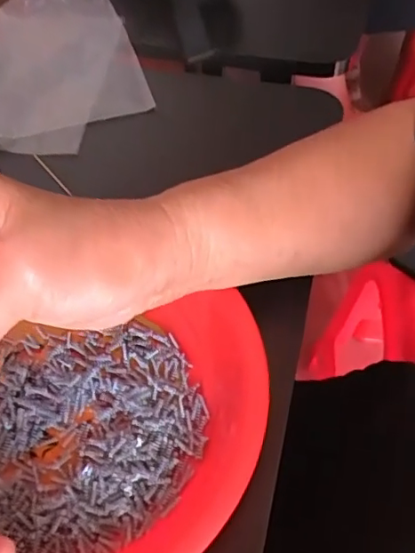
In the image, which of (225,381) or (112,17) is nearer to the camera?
(225,381)

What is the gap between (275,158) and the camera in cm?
30.8

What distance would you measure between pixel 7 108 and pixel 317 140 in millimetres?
266

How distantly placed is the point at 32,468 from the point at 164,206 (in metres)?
0.150

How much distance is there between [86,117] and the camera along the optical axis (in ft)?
1.511

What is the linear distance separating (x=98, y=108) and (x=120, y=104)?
0.063 ft

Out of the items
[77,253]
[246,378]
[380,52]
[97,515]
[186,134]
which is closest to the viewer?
[77,253]

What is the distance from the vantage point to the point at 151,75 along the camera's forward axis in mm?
495

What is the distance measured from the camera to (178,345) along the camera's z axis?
0.323m

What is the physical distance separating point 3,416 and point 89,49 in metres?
0.357

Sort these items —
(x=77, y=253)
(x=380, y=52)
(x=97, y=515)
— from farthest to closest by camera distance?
(x=380, y=52) > (x=97, y=515) > (x=77, y=253)

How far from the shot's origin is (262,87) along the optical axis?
488mm

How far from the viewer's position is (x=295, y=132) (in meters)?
0.490

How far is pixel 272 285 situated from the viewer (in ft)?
1.068

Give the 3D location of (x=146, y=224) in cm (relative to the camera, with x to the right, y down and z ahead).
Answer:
(-2.6, -2.2, 23.1)

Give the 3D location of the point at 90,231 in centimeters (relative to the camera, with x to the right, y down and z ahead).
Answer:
(-4.5, -1.7, 21.2)

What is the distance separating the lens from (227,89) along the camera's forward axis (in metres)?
0.485

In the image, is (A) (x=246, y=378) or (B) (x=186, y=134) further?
(B) (x=186, y=134)

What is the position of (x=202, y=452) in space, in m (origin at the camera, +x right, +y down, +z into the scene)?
(-0.003, 0.090, 0.282)

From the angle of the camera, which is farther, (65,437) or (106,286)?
(65,437)

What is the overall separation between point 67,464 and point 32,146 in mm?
260

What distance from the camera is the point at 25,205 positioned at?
0.203 m

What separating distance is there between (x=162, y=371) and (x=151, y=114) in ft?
0.808
